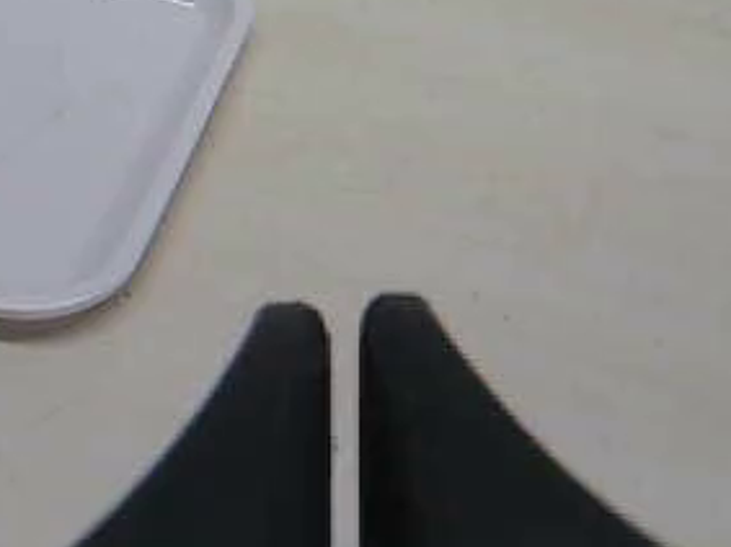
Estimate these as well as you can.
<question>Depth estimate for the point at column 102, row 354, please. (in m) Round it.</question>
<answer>The point at column 102, row 354 sits about 0.35 m away.</answer>
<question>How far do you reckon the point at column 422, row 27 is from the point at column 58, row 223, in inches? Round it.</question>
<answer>My estimate is 7 in.</answer>
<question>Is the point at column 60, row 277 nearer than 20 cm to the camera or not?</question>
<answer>No.</answer>
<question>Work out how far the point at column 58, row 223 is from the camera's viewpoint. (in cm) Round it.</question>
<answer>The depth is 38 cm.</answer>
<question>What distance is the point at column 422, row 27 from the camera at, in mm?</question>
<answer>Approximately 505 mm.</answer>
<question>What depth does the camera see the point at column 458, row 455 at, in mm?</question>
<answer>88 mm.</answer>
